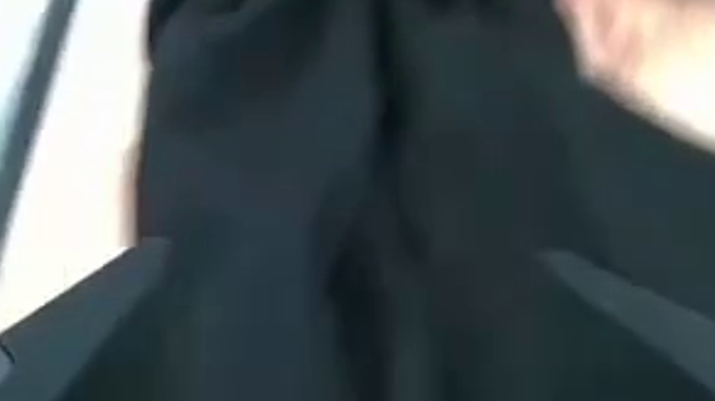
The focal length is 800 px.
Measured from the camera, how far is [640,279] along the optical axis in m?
0.268

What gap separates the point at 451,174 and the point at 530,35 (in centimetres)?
7.5

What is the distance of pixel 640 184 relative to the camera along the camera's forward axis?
0.286 metres

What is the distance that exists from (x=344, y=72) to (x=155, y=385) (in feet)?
0.702

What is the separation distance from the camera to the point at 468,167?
288 millimetres

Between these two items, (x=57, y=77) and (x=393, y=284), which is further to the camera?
(x=57, y=77)

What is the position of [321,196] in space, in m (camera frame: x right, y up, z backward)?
(-0.013, 0.002, -0.273)

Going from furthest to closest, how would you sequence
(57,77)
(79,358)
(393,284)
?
(57,77), (393,284), (79,358)

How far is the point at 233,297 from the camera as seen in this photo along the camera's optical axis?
26.0 cm

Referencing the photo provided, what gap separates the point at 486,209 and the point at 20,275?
177 millimetres

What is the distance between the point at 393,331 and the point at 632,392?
0.178m

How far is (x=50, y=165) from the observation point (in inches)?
12.72

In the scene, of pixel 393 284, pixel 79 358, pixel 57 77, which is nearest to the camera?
pixel 79 358

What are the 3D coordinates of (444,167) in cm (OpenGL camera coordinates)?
(3.0, 1.2, -28.8)

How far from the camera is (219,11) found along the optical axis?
29.3cm

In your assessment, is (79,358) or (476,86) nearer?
(79,358)

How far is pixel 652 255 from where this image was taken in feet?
0.893

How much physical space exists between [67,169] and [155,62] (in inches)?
2.57

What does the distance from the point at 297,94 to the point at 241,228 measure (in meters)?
0.057

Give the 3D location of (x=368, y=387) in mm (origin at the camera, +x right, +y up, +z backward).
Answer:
(3, -59, -257)

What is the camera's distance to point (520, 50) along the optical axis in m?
0.316

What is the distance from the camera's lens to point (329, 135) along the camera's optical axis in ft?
0.932
